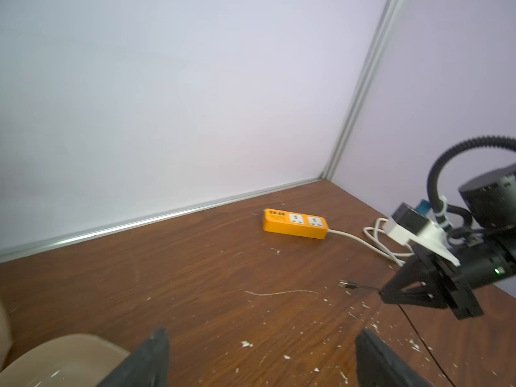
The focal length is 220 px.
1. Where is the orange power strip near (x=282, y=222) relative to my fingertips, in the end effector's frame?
0.053 meters right; 0.169 meters down; 0.385 meters forward
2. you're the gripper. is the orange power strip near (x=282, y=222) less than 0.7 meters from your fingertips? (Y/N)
Y
